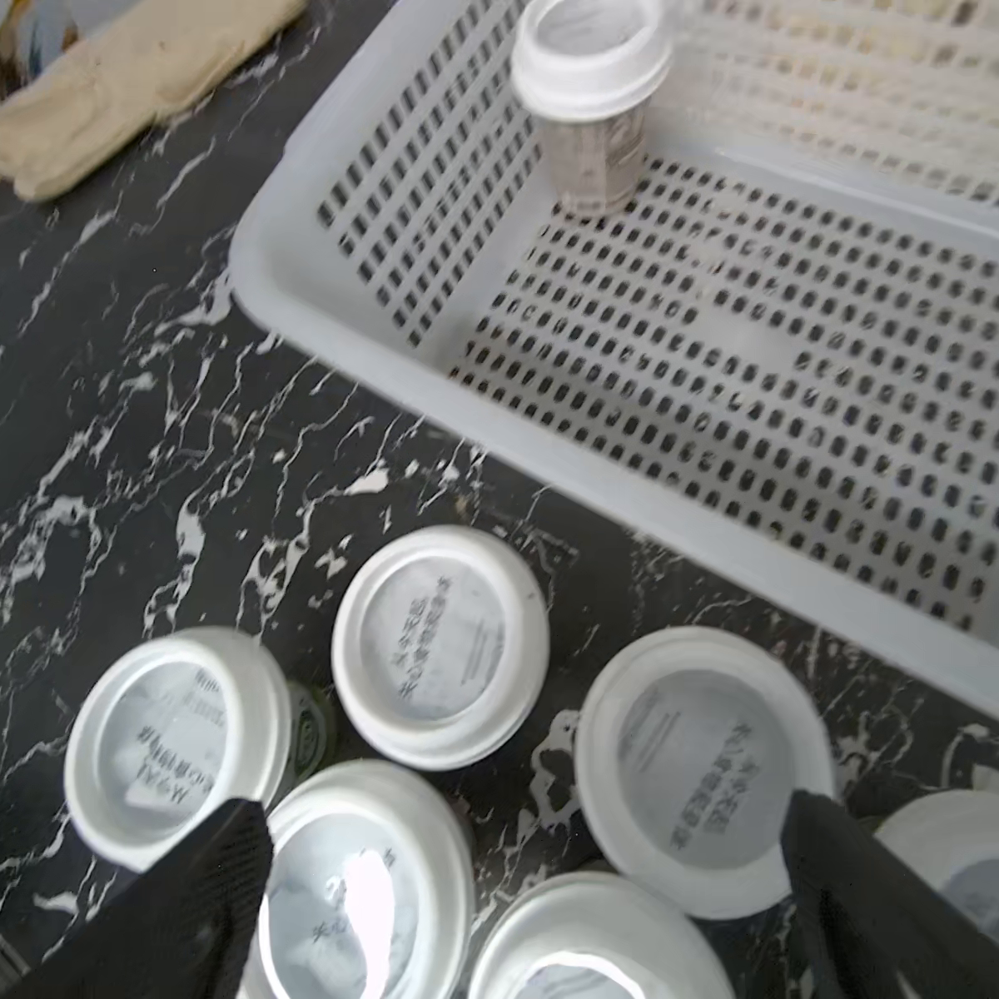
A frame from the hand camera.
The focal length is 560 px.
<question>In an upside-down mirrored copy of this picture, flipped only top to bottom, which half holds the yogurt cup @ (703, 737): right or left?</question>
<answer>Right.</answer>
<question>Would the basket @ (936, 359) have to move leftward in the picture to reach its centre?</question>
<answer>Yes.</answer>
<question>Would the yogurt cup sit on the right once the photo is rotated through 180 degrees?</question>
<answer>No.</answer>
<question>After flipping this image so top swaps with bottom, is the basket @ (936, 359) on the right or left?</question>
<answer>Right.</answer>
